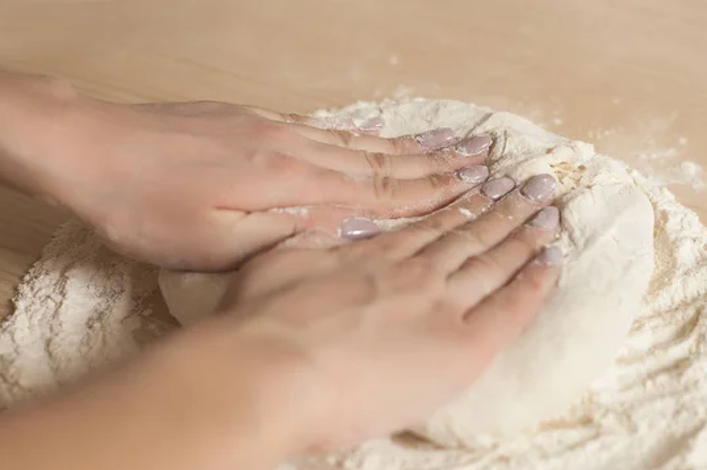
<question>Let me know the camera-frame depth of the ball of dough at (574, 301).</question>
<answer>495 millimetres</answer>
